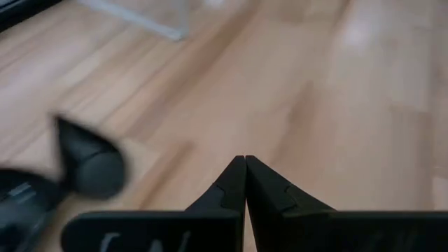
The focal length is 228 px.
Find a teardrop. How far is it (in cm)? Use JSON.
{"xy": [87, 161], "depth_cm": 19.4}
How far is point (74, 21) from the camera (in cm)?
32.3
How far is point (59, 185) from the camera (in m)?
0.177
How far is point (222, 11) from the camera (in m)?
0.352
